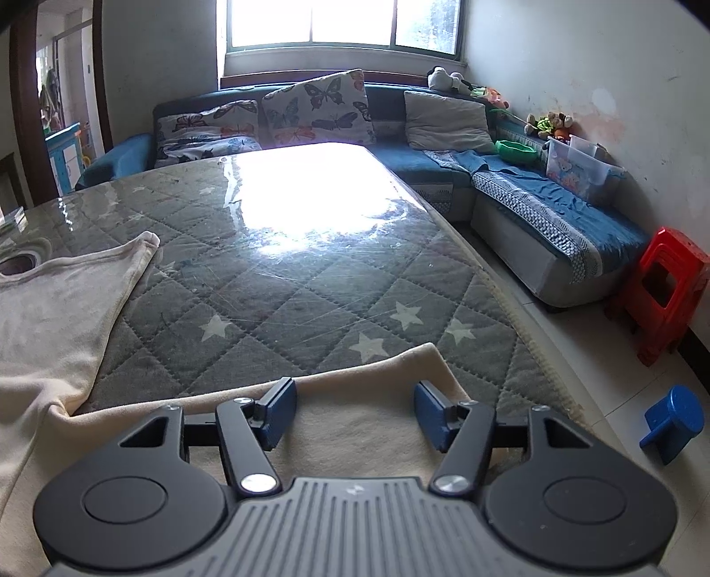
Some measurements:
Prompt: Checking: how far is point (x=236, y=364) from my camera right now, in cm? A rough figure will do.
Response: 18 centimetres

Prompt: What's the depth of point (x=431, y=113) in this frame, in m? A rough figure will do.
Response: 1.77 metres

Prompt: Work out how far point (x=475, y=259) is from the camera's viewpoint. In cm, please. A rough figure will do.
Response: 27 centimetres

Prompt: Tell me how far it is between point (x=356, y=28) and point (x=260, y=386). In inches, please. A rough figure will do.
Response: 118 inches

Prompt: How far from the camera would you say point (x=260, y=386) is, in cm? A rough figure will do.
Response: 16 centimetres

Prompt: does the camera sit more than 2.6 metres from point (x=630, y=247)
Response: no

